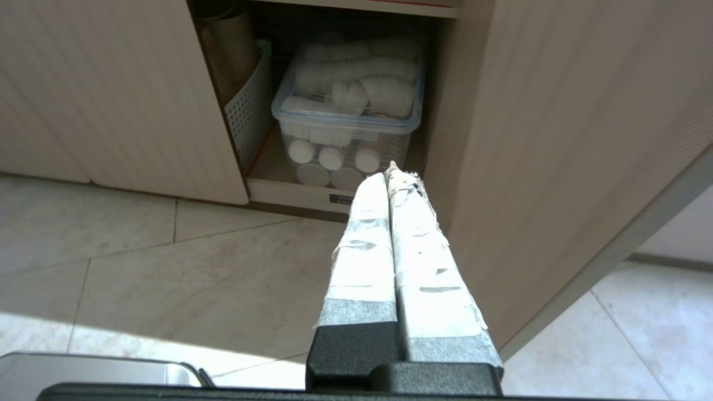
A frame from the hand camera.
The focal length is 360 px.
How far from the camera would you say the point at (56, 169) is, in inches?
35.1

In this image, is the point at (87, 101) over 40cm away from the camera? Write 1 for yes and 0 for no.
1

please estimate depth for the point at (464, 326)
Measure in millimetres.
75

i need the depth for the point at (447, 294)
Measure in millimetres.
82

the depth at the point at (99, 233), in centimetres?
88.7

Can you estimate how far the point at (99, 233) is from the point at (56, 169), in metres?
0.198

